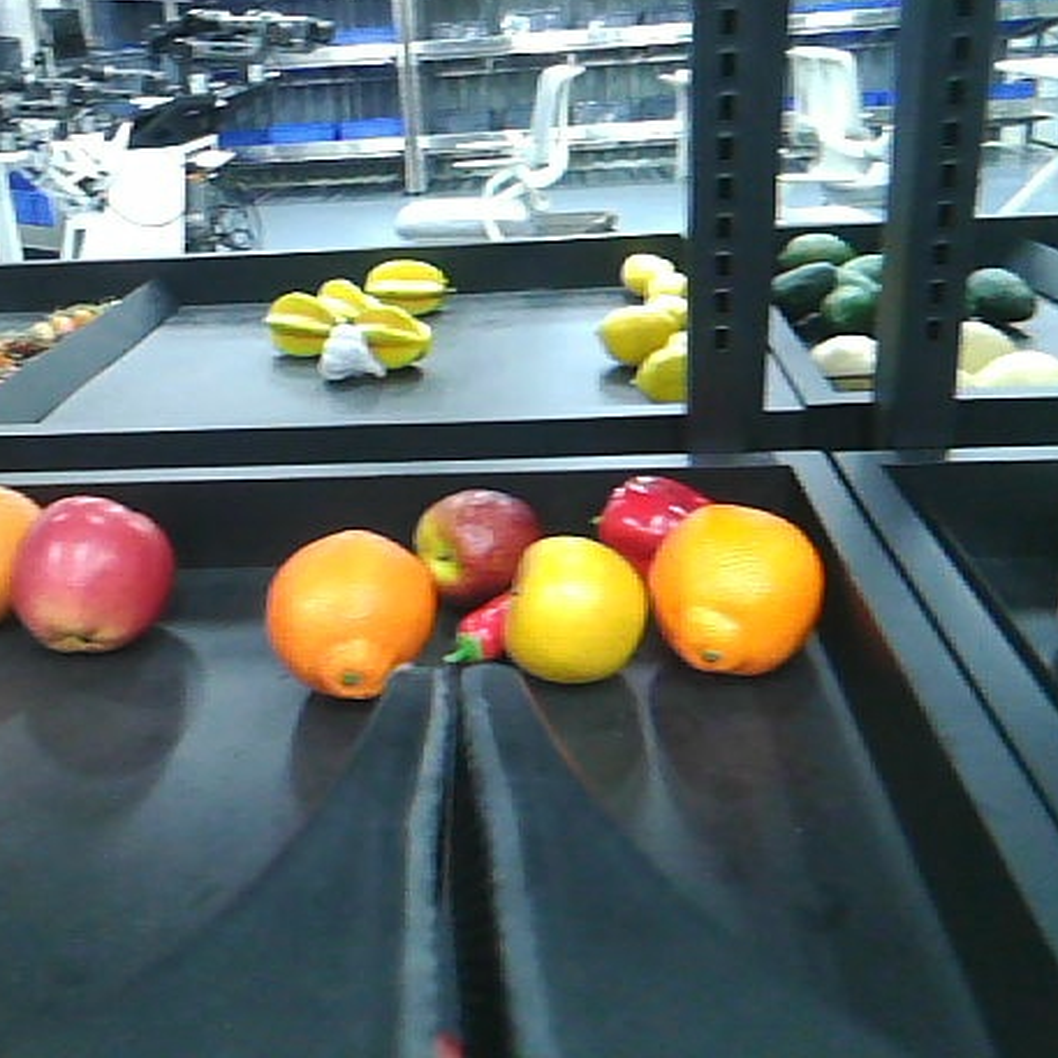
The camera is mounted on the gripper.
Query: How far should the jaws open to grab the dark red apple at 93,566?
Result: 91 mm
